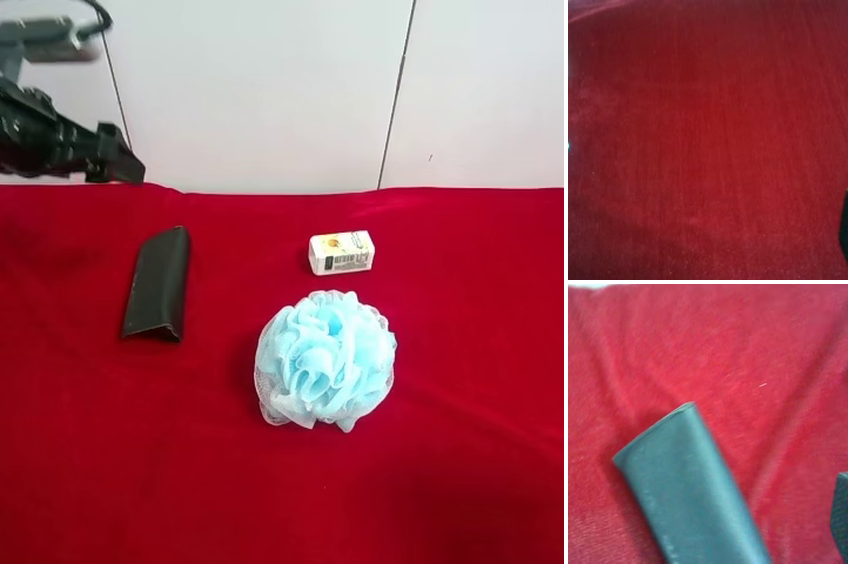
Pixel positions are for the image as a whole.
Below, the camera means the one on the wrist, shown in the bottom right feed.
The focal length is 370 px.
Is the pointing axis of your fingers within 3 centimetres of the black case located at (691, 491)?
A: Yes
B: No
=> B
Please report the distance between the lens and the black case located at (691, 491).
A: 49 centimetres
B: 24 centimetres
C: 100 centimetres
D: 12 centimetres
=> B
